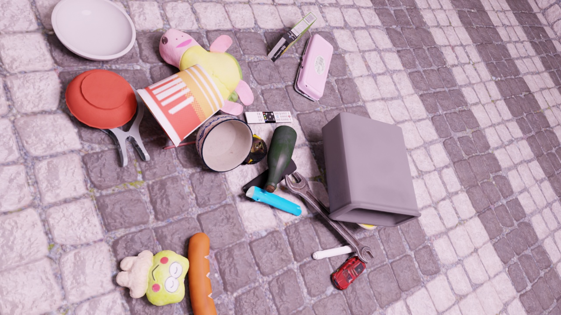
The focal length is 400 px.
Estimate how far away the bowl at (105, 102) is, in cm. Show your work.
Edge pixels: (65, 99), (136, 99)
Real size across the view ~ 12.9 cm
Size in the image = 136 - 65 = 71 px
Depth = focal length * real size / size in the image = 400 * 12.9 / 71 = 72.7 cm
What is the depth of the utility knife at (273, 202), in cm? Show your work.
Edge pixels: (247, 190), (301, 213)
Real size across the view ~ 12.5 cm
Size in the image = sqrt((301 - 247)**2 + (213 - 190)**2) = 59 px
Depth = focal length * real size / size in the image = 400 * 12.5 / 59 = 84.7 cm
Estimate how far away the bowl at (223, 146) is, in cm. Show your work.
Edge pixels: (223, 114), (223, 172)
Real size across the view ~ 11.7 cm
Size in the image = 172 - 114 = 58 px
Depth = focal length * real size / size in the image = 400 * 11.7 / 58 = 80.7 cm
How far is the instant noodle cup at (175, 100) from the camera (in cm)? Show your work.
Edge pixels: (155, 119), (212, 78)
Real size across the view ~ 13.2 cm
Size in the image = sqrt((212 - 155)**2 + (119 - 78)**2) = 70 px
Depth = focal length * real size / size in the image = 400 * 13.2 / 70 = 75.4 cm
